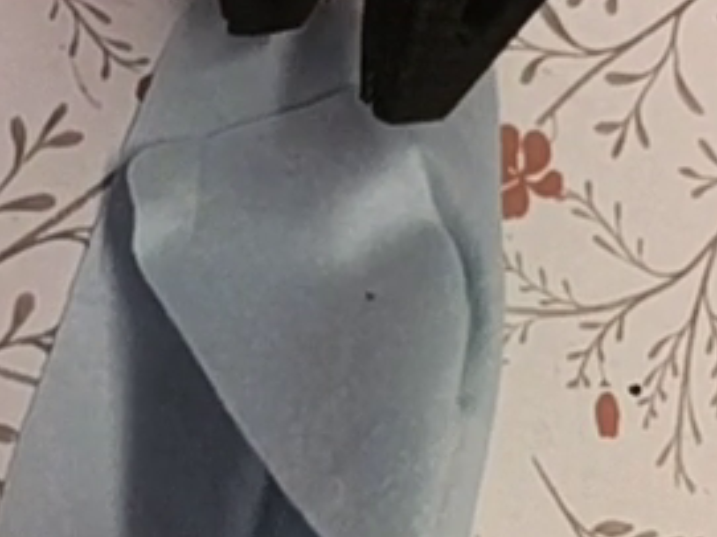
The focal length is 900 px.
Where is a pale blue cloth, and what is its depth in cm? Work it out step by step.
Position in the image: (244, 480)
Edge pixels: (62, 327), (482, 457)
Size in the image = √((482 - 62)² + (457 - 327)²) = 440 px
True size ≈ 7.4 cm
Depth = focal length · true size / size in the image = 900 · 7.4 / 440 = 15.1 cm
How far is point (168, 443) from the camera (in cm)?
13.7
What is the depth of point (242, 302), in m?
0.143
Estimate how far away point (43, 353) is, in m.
0.134
